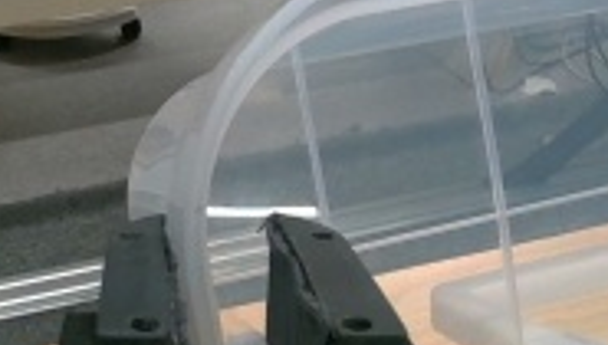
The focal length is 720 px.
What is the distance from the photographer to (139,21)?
73.00 inches

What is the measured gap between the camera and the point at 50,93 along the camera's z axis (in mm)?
1588

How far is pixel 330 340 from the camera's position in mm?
80

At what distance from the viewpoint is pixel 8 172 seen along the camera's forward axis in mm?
1370

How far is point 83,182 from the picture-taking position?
136.9cm

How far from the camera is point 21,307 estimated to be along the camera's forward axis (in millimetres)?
1109

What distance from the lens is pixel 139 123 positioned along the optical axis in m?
1.52

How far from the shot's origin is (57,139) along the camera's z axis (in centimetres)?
146.7
